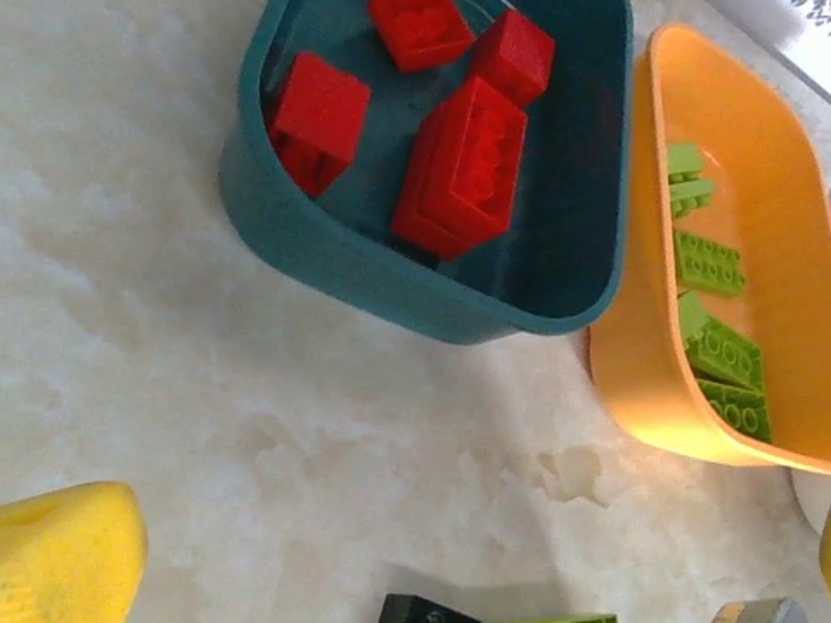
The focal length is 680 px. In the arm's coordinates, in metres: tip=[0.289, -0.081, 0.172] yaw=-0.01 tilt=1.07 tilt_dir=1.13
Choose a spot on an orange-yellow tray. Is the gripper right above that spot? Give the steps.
Orange-yellow tray: pixel (698, 96)
Where the gripper would land: (164, 568)
Error right in the picture ≈ 0.256 m
Error up in the picture ≈ 0.290 m
Picture right, in the arm's axes = (cos(yaw), sin(yaw)) = (cos(-0.01), sin(-0.01)) = (1.000, -0.010)
Picture up, in the arm's axes = (-sin(yaw), cos(yaw)) = (0.010, 1.000)
Move = error right × picture right + error up × picture up = 0.256 × (1.000, -0.010) + 0.290 × (0.010, 1.000) = (0.259, 0.287) m
New position = tip + move = (0.289, -0.081) + (0.259, 0.287) = (0.548, 0.206) m
Length of the move = √(0.259² + 0.287²) = 0.387 m
Lined up (within 0.02 m)? 0.387 ≥ 0.02, so no
